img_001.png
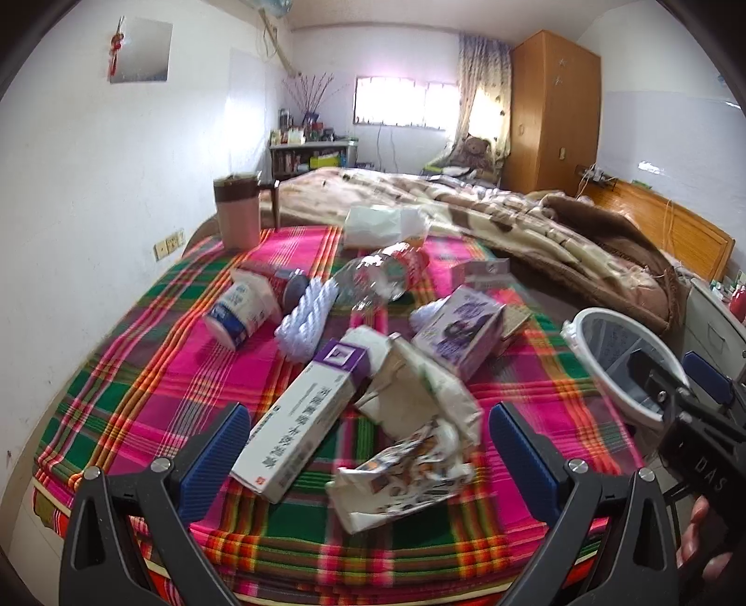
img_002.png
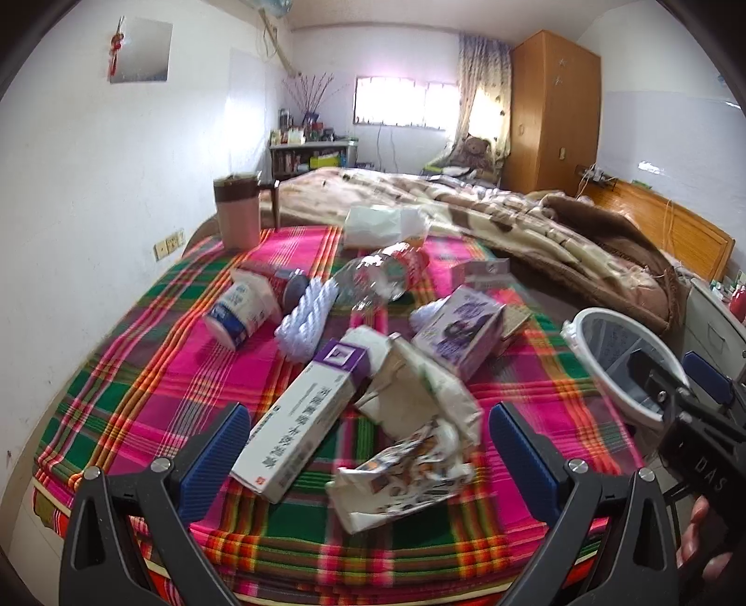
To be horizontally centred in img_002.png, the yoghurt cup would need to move right.
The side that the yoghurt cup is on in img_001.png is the left.
